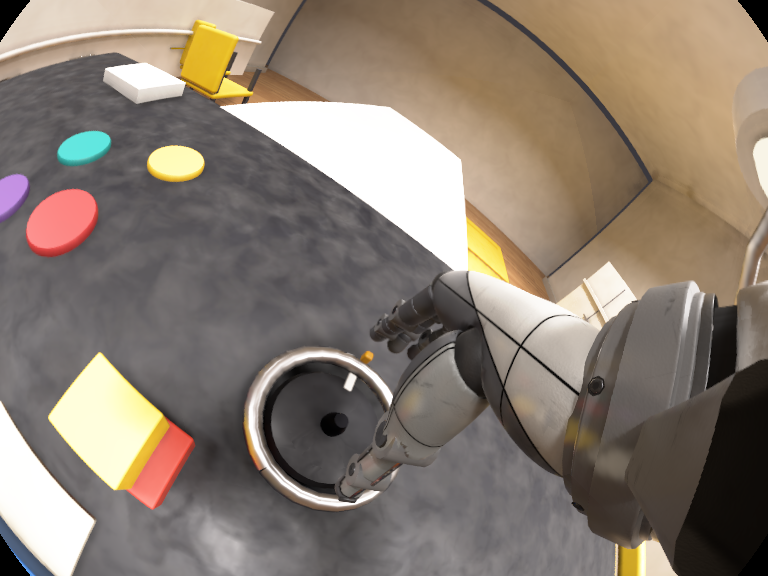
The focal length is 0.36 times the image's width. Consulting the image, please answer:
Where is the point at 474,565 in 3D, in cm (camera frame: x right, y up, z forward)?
(10.0, -30.7, 18.0)

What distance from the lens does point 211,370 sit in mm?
191

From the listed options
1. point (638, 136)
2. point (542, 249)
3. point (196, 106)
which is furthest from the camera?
point (542, 249)

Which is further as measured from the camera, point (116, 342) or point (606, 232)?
point (606, 232)

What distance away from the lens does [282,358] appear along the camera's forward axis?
0.208 metres

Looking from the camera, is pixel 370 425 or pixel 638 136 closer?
pixel 370 425

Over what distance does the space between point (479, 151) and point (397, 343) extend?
15.991 feet

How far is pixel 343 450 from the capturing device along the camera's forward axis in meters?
0.196

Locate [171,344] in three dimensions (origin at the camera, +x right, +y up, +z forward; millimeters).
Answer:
(-178, -47, 179)

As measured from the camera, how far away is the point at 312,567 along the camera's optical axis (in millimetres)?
128

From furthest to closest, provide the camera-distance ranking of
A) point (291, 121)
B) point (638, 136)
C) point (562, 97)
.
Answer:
point (562, 97), point (638, 136), point (291, 121)

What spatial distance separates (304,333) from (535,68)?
5.207 meters

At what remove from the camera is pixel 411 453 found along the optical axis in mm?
92

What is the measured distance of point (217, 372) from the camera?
0.193 meters

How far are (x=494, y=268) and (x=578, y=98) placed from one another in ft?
11.749

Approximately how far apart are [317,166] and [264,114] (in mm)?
246

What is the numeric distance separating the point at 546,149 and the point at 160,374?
527.6cm

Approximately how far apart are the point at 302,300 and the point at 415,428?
23.3 centimetres

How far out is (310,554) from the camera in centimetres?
13.5

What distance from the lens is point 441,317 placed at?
11.7cm

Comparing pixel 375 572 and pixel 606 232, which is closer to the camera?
pixel 375 572

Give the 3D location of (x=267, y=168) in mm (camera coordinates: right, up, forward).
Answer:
(-198, 203, 409)

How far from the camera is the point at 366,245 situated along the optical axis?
1.419 ft
